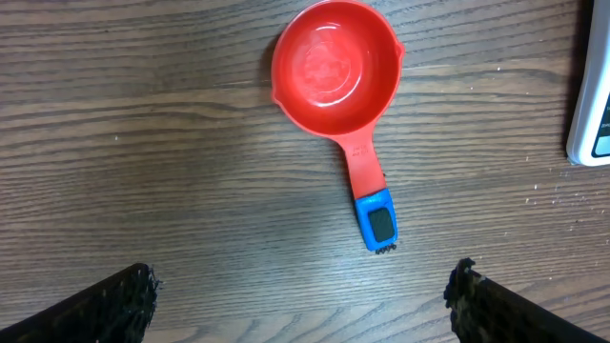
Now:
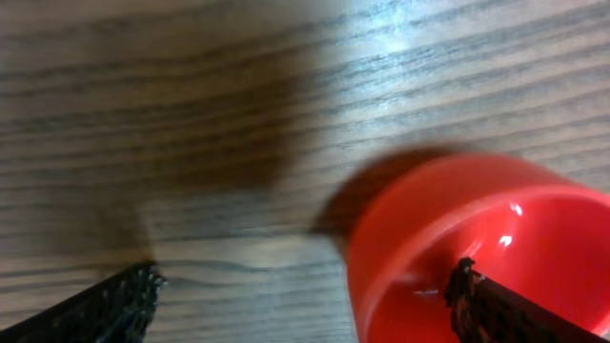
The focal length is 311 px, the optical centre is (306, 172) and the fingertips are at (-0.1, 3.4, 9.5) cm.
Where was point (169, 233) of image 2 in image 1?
[189, 84]
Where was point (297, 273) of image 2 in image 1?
[259, 111]
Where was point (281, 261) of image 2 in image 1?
[249, 104]
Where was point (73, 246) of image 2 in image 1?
[138, 91]
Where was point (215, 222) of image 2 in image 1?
[213, 78]
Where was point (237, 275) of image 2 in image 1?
[226, 112]
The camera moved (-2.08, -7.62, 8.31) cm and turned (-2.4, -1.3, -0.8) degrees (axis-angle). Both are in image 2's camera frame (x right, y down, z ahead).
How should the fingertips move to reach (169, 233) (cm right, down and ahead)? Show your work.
In image 1: (189, 84)
Lens distortion: small
With the camera's turn undone = (189, 84) rotated by (2.4, 1.3, 0.8) degrees = (197, 69)
Parallax in y = 69 - 233 = -164 px
Pixels from centre = 69 - 172 = -103 px
Depth = (focal length * move down - pixels from centre * move ahead) / parallax = (311 * (-7.62) - (-103) * 8.31) / (-164) = (-2369.82 - (-855.93)) / (-164) = -1513.89 / (-164) = 9.2 cm
Right of the camera = (x - centre x) * depth / focal length = (169 - 306) * 9.2 / 311 = -4.1 cm
Down from the camera = (y - centre y) * depth / focal length = (233 - 172) * 9.2 / 311 = 1.8 cm
Offset = (right, down, depth) - fingertips = (-4.1, 1.8, 9.2) - (-0.1, 3.4, 9.5) = (-4.0, -1.6, -0.3) cm
Would the fingertips close on that exact spot? maybe
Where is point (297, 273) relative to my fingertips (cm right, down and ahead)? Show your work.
In image 1: (259, 111)
Lens distortion: small
With the camera's turn undone = (259, 111) rotated by (2.4, 1.3, 0.8) degrees = (267, 97)
Parallax in y = 97 - 273 = -176 px
Pixels from centre = 97 - 172 = -75 px
Depth = (focal length * move down - pixels from centre * move ahead) / parallax = (311 * (-7.62) - (-75) * 8.31) / (-176) = (-2369.82 - (-623.25)) / (-176) = -1746.57 / (-176) = 9.9 cm
Right of the camera = (x - centre x) * depth / focal length = (297 - 306) * 9.9 / 311 = -0.3 cm
Down from the camera = (y - centre y) * depth / focal length = (273 - 172) * 9.9 / 311 = 3.2 cm
Offset = (right, down, depth) - fingertips = (-0.3, 3.2, 9.9) - (-0.1, 3.4, 9.5) = (-0.2, -0.2, 0.4) cm
Would the fingertips close on that exact spot? yes
